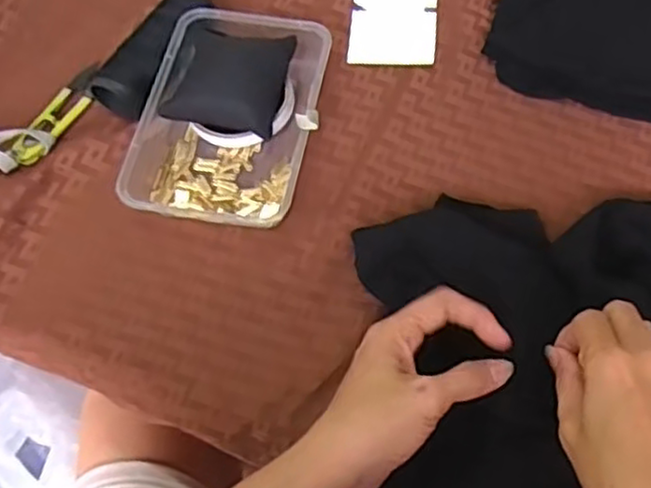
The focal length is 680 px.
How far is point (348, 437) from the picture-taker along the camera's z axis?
0.348 m

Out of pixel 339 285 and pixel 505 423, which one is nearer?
pixel 505 423

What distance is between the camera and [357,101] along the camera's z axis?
0.545 metres

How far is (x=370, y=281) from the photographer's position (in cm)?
45.2

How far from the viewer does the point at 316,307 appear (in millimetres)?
487

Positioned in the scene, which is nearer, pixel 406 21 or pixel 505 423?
pixel 505 423

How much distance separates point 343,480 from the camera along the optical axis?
0.343 meters

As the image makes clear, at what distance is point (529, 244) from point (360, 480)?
0.193m

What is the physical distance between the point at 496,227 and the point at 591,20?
8.53 inches

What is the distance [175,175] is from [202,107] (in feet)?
0.177

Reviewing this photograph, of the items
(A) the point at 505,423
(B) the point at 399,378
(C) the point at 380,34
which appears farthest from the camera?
(C) the point at 380,34

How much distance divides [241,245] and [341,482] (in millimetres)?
214

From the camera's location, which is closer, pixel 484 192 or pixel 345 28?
pixel 484 192

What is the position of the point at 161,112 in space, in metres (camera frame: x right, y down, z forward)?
(-0.117, -0.098, 0.530)

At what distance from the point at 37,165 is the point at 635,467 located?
0.455 meters

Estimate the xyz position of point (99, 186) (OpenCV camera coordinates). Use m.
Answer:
(-0.162, -0.044, 0.541)

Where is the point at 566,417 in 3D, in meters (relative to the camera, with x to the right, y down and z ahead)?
(0.130, 0.094, 0.355)

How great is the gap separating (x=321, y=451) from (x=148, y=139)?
0.918 ft

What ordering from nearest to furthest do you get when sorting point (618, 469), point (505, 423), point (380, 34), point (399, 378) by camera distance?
point (618, 469)
point (399, 378)
point (505, 423)
point (380, 34)

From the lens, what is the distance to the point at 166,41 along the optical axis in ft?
1.779

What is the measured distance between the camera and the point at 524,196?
0.491m

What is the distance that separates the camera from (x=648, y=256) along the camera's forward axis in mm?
437

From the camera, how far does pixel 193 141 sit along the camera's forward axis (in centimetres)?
55.0
